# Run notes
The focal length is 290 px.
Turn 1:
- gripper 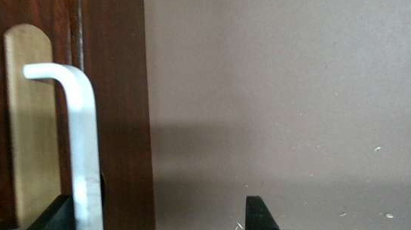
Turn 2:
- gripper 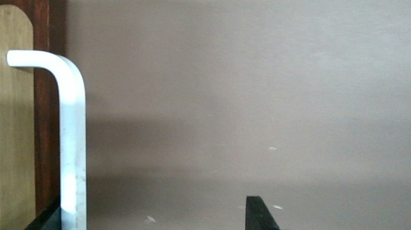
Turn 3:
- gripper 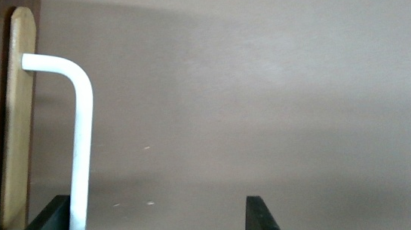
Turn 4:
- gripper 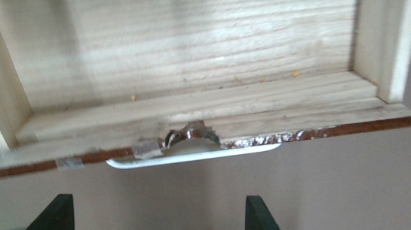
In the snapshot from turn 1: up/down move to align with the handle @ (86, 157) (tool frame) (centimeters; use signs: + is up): +3.9
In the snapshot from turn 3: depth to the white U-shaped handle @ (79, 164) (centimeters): 12.9
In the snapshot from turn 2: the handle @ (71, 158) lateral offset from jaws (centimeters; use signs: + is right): -3.6
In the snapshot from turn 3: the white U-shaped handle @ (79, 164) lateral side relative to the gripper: left
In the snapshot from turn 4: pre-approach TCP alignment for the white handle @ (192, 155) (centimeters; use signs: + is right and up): +2.2, +0.6
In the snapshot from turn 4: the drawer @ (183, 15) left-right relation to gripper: right
